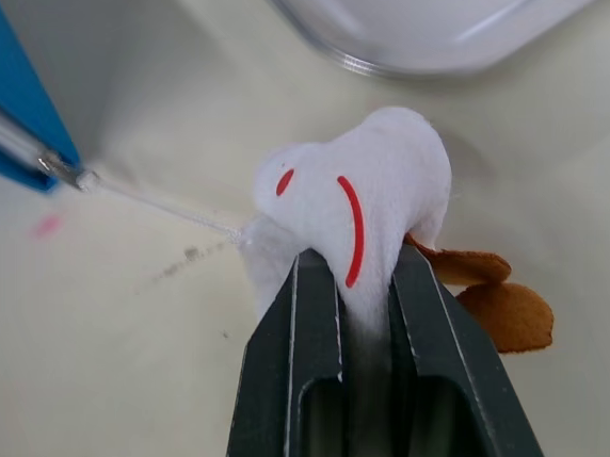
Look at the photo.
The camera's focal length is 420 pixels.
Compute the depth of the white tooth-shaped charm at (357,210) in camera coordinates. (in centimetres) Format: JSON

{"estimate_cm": 7.3}

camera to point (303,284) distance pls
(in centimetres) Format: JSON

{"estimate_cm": 6.9}

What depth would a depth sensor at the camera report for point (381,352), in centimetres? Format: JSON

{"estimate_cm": 6.6}

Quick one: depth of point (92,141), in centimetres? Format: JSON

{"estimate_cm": 15.1}

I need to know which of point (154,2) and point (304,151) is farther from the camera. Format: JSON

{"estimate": "point (154,2)"}

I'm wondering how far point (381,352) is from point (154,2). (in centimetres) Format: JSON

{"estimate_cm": 17.5}

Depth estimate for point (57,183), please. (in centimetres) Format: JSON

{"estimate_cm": 14.4}

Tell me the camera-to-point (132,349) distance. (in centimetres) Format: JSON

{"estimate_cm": 12.9}

